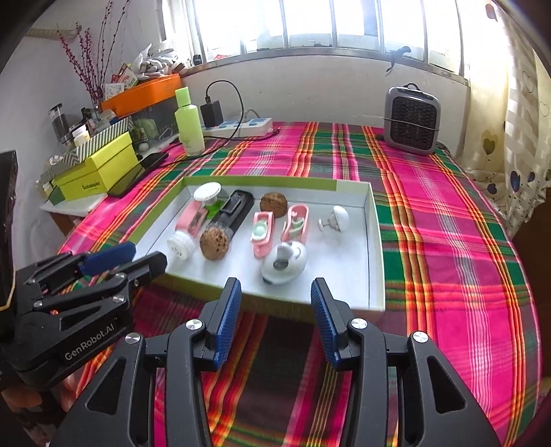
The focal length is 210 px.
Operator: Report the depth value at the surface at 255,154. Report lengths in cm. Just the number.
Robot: 37.2
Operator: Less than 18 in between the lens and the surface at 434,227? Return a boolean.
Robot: True
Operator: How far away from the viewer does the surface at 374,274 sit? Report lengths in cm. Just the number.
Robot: 15.4
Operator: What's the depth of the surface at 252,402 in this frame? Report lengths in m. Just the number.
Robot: 0.109
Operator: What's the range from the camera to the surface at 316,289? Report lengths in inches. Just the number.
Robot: 4.2
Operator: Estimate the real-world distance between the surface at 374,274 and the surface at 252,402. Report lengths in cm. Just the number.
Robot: 13.3
